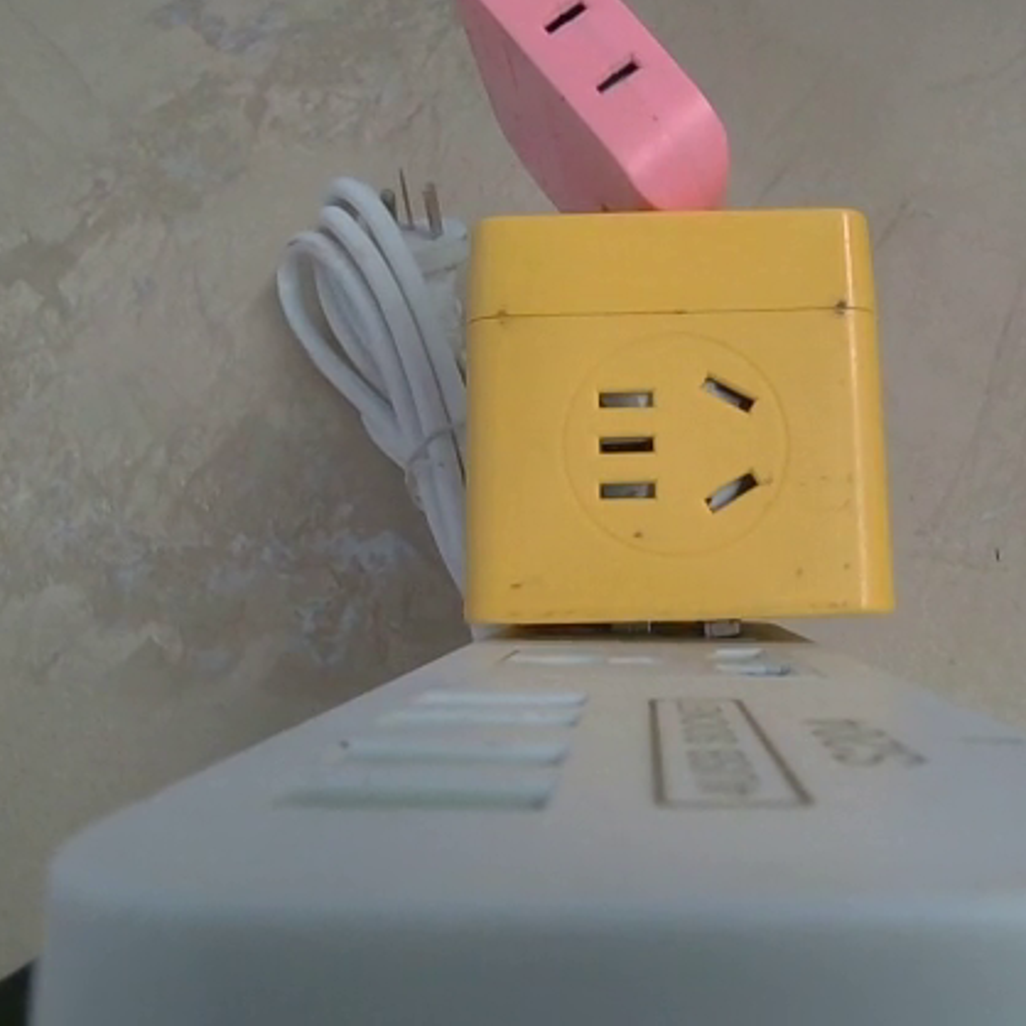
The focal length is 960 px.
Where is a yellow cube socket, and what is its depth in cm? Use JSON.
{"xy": [678, 398], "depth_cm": 13.2}
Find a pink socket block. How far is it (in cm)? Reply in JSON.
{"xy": [602, 116], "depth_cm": 13.8}
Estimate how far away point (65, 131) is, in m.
0.373
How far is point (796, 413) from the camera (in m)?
0.131
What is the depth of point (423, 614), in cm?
26.4
